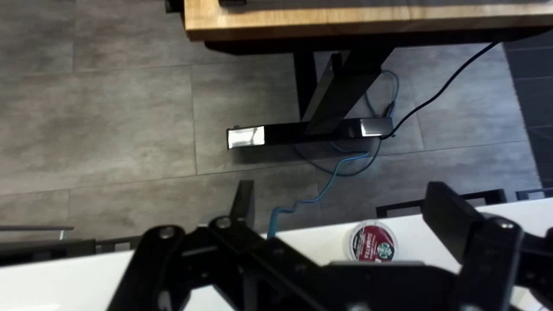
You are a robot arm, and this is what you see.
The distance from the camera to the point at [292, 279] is 8.1 centimetres.
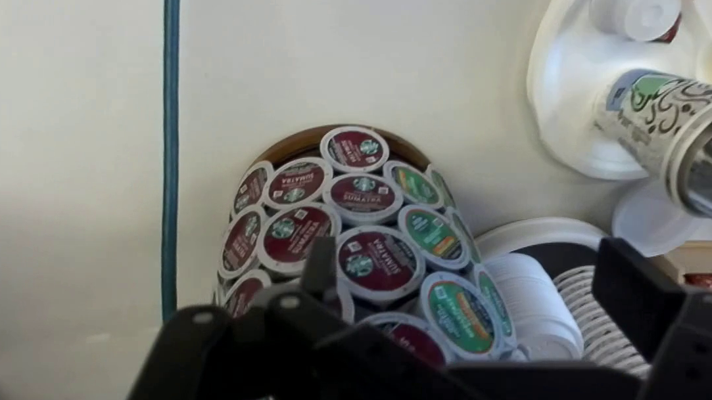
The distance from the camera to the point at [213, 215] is 43.1 centimetres.
